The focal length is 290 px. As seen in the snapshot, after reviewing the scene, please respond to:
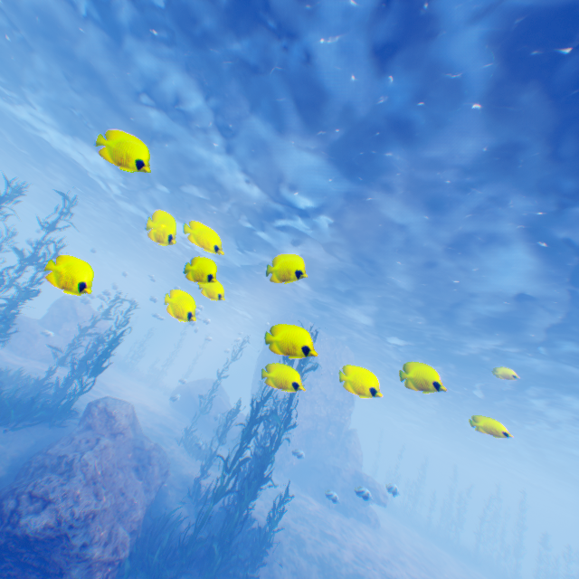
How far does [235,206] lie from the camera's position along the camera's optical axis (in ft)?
54.2

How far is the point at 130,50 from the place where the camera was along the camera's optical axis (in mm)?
10562

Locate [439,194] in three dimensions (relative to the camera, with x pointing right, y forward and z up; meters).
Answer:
(5.11, 9.88, 3.23)

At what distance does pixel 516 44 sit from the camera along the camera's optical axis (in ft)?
19.8

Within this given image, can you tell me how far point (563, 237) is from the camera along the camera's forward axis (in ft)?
30.1

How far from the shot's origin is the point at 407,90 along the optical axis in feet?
25.1

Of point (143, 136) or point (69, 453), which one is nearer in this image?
point (69, 453)

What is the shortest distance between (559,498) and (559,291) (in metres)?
64.7

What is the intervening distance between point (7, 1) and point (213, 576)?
72.0 feet

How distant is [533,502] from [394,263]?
9611cm

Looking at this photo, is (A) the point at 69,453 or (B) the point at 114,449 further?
(B) the point at 114,449

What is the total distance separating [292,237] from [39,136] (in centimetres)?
1978

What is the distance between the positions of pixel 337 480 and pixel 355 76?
24.9 meters

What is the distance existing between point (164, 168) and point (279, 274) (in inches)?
623

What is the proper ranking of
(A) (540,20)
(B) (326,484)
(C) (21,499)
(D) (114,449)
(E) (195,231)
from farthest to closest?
(B) (326,484) → (D) (114,449) → (C) (21,499) → (A) (540,20) → (E) (195,231)

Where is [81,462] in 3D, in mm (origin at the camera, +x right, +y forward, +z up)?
(-5625, 7844, -4694)

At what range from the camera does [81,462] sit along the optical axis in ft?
25.7

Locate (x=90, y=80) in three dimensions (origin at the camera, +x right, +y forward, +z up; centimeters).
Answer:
(-886, 1292, 935)

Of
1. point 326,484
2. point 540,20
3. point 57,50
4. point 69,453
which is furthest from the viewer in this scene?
point 326,484

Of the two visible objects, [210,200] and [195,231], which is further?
[210,200]

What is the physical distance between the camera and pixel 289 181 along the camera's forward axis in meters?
12.7

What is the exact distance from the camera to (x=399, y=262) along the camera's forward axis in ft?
46.2

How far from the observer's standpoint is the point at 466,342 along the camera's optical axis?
1781 centimetres
